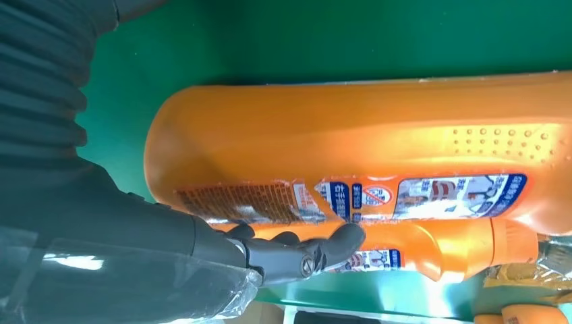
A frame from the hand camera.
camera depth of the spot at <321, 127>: 11.3 centimeters
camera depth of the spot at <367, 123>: 11.0 centimeters
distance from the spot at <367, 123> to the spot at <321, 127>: 1.8 centimeters
